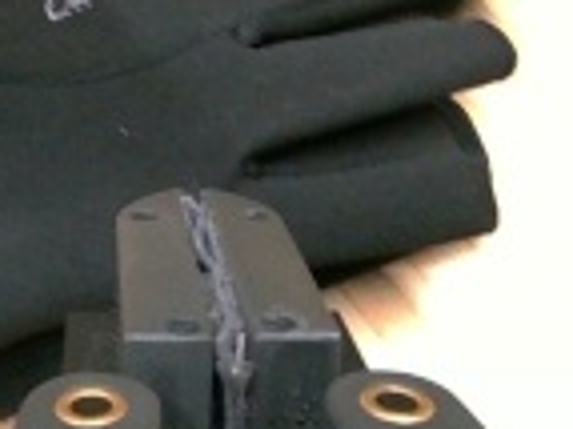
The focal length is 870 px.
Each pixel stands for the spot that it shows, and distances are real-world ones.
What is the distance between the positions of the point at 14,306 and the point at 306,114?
70mm

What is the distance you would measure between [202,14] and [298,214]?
0.164 feet

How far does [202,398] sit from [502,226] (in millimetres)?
128

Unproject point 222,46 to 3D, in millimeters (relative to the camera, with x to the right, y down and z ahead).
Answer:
(-14, -35, 183)

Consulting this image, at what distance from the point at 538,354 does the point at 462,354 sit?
14 millimetres

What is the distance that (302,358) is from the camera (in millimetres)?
75

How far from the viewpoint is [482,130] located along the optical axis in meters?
0.204

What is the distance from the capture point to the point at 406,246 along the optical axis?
181mm

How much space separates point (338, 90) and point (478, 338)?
5.6 cm

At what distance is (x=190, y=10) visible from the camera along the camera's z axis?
0.186 metres

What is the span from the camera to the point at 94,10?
0.597 ft

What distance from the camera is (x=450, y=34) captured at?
7.90 inches

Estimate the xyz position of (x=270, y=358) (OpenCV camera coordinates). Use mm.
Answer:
(-2, 12, 75)

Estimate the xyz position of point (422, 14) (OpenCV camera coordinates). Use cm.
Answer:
(3.0, -4.6, 21.0)

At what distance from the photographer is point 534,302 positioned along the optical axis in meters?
0.183

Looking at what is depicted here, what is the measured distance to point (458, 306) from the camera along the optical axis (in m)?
0.180

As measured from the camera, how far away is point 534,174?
0.200 m
